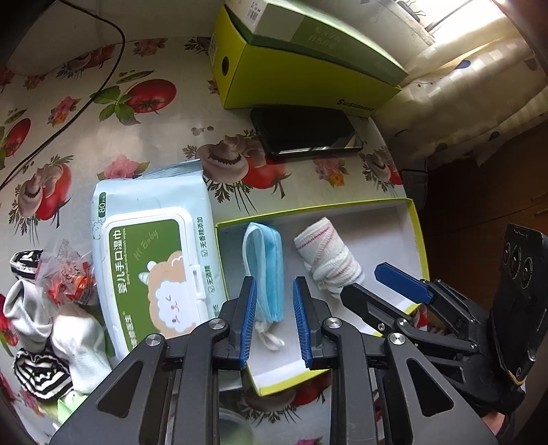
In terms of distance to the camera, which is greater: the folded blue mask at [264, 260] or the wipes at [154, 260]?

The folded blue mask

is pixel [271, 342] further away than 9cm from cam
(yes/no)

Yes

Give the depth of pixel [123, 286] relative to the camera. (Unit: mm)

Approximately 98mm

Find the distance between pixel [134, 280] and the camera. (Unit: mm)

Approximately 101mm

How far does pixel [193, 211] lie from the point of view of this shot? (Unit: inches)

Approximately 5.0in

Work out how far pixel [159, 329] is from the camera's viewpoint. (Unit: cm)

Approximately 9.9cm

